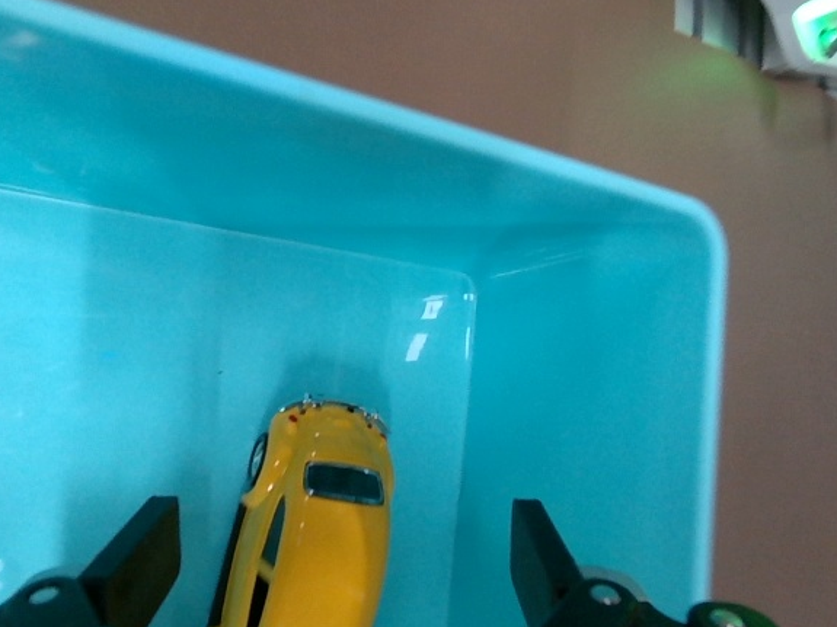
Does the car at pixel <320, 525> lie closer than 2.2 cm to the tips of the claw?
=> yes
